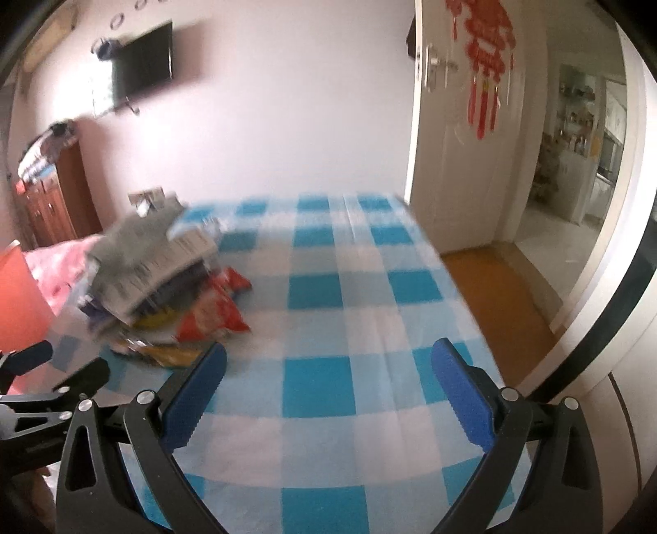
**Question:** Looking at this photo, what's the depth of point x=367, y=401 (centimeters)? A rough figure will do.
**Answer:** 18

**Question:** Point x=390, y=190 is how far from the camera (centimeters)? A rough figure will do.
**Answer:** 148

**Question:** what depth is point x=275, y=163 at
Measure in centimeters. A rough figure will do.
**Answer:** 136

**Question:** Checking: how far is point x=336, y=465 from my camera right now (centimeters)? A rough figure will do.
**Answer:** 14

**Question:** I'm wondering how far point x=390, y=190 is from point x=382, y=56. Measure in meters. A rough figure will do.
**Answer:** 0.83

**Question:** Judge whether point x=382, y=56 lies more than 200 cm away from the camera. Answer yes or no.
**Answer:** No

